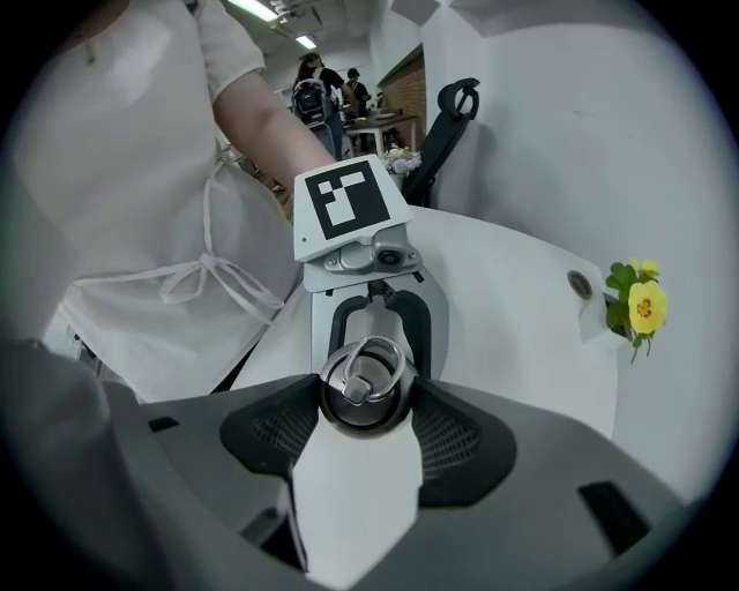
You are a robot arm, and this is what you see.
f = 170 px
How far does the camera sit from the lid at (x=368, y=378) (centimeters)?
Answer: 9 cm
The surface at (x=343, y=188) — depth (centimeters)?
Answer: 12 cm
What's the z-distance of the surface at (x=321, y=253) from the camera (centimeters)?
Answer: 13 cm
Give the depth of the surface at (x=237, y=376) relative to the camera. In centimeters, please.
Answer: 24 cm
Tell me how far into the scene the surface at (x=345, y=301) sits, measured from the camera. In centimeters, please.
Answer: 15 cm
